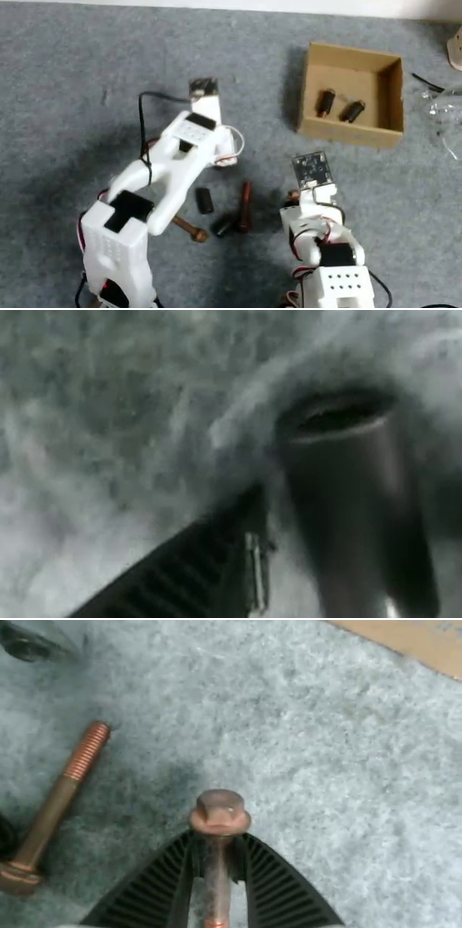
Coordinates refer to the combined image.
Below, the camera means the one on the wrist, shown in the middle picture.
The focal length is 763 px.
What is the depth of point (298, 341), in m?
0.104
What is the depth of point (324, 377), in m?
0.105
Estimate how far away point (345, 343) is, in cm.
10.4
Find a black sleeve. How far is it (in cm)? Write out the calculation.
Location: (359, 511)
Endpoints: (301, 537), (419, 503)
Size in the image = √((419 - 301)² + (537 - 503)²) = 123 px
Physical size ≈ 1.7 cm
Distance from the camera = focal length · physical size / size in the image = 763 · 1.7 / 123 = 10.5 cm
